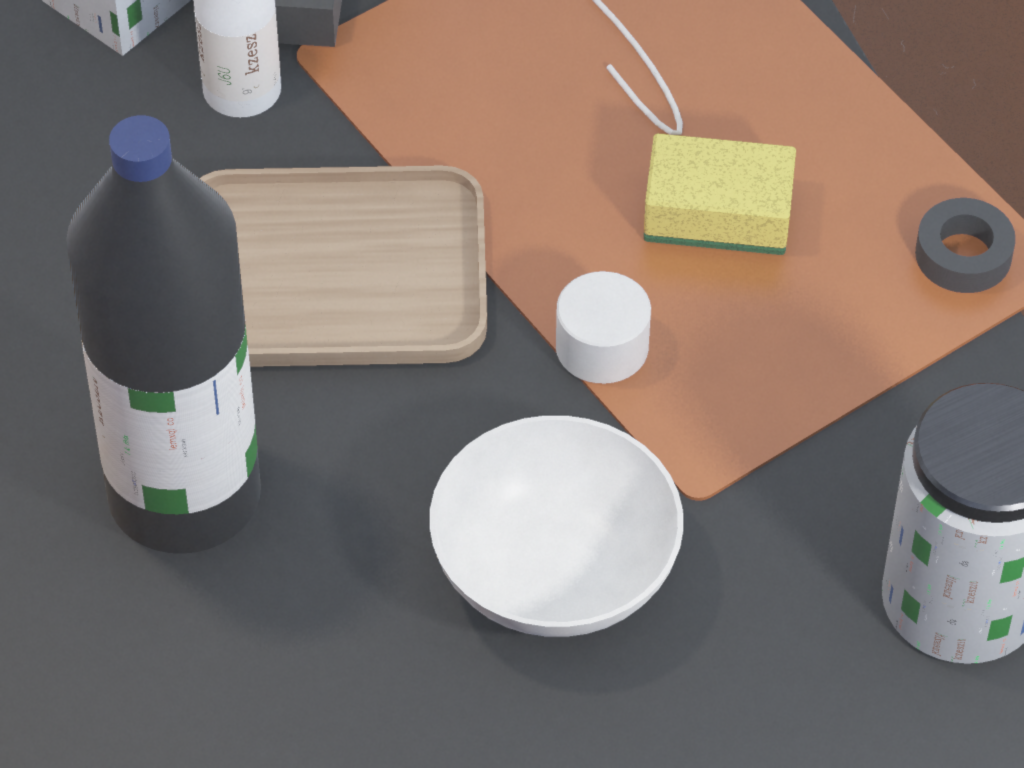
[INFO] the spot at pixel 1007,196 depth from viewpoint: 321 cm
[INFO] sensor-to-spot at pixel 61,292 distance: 205 cm
[INFO] camera range to the tray at pixel 359,263: 206 cm
[INFO] measured depth of the cylinder at pixel 603,327: 198 cm
[INFO] the spot at pixel 95,279/the spot at pixel 396,218 farther from lens: the spot at pixel 396,218
[INFO] spatial distance the bowl at pixel 556,525 to the tray at pixel 359,263: 22 cm
[INFO] measured depth of the spot at pixel 463,224: 207 cm
